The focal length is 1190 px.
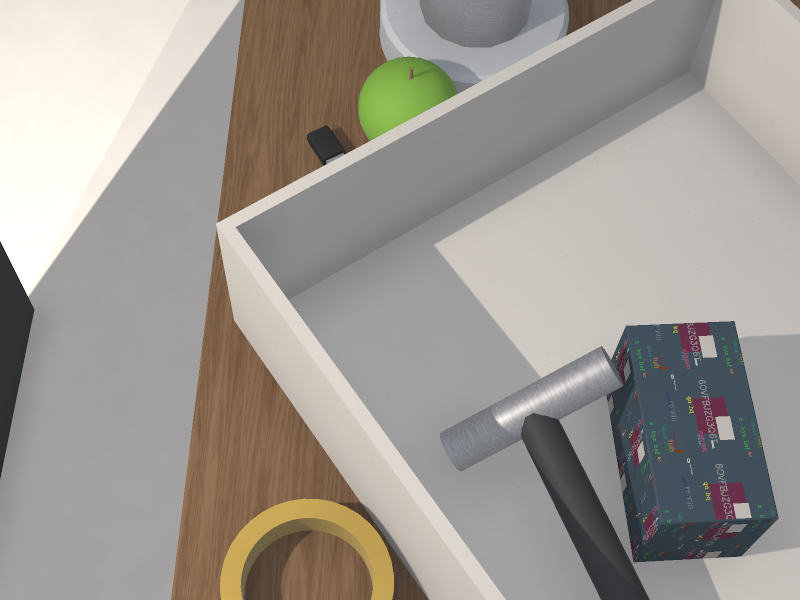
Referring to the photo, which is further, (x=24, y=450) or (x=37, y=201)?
(x=37, y=201)

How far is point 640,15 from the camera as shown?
0.78m

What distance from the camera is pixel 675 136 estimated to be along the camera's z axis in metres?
0.87

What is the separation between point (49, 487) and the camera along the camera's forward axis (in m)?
1.48

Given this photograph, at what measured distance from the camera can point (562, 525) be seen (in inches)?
28.64

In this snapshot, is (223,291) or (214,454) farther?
(223,291)

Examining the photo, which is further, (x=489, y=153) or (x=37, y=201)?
(x=37, y=201)

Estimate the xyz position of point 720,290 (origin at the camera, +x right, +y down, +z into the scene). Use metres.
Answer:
(0.218, -0.006, 0.810)

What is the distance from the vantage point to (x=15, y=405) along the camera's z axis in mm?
1528

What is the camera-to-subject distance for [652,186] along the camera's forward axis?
84.9cm

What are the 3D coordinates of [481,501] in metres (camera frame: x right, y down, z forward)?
(0.050, 0.124, 0.733)

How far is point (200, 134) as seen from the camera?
174.0 cm

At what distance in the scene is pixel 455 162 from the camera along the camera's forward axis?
30.95 inches

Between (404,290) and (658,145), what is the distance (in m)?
0.22

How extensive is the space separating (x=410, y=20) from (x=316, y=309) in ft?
0.77

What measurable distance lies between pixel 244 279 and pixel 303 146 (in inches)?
7.60

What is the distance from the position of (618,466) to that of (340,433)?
0.18 metres
